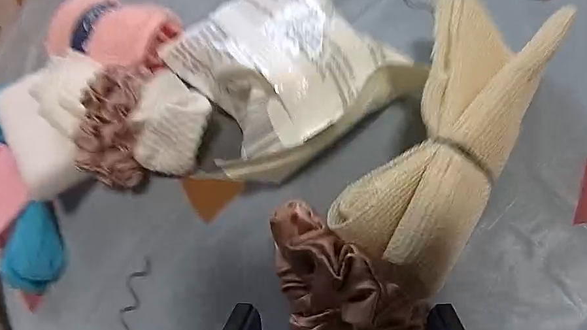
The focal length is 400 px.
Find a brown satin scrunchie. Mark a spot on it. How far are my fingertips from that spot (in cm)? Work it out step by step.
Where the fingertips would meet: at (345, 315), depth ≈ 12.9 cm
Brown satin scrunchie: at (357, 315), depth ≈ 10.4 cm
Ahead = object depth - fingertip depth = 10.4 - 12.9 = -2.5 cm
Right of the fingertips ≈ 0.3 cm
Down from the fingertips ≈ -0.7 cm
Straight-line distance = √(ahead² + right² + down²) = √((-2.5)² + 0.3² + (-0.7)²) = 2.6 cm
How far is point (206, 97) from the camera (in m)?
0.142
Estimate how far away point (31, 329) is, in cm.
16.9
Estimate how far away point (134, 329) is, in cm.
15.2
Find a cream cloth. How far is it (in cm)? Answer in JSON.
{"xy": [415, 210], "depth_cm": 10.4}
